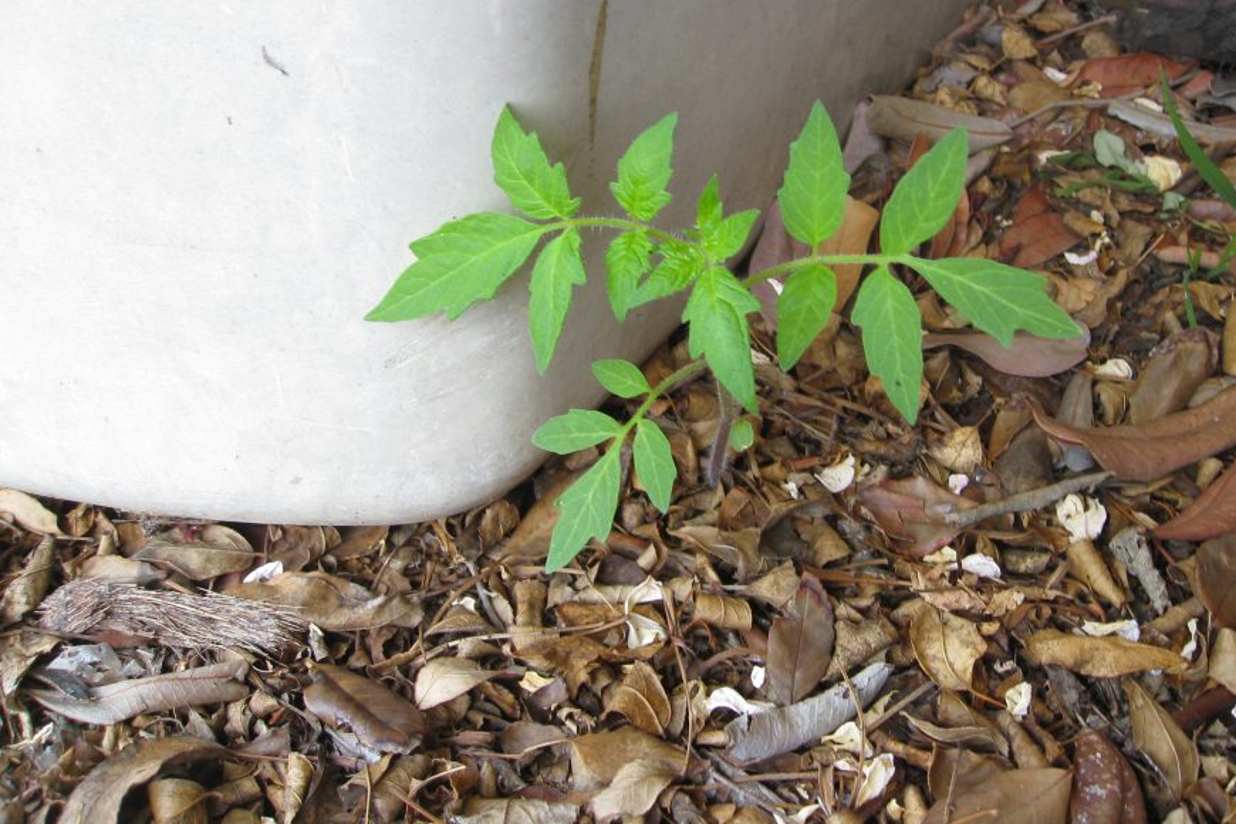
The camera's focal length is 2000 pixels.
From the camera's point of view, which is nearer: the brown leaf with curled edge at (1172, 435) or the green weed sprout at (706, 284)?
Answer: green weed sprout
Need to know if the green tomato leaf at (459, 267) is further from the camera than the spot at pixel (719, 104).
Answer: No
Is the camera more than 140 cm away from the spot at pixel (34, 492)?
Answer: No
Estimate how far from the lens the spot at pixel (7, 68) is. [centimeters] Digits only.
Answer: 59.2
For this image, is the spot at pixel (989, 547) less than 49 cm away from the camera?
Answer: No
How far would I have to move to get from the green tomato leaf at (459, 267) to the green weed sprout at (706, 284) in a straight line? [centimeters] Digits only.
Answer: 7.4
